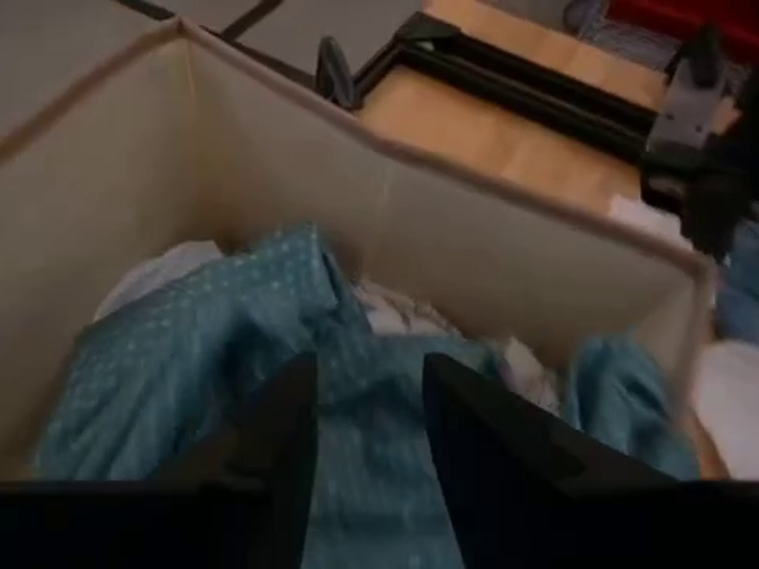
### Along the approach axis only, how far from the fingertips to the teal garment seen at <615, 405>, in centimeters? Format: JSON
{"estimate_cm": 7.2}

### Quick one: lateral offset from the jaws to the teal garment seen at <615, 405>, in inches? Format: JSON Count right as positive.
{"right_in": 4.0}

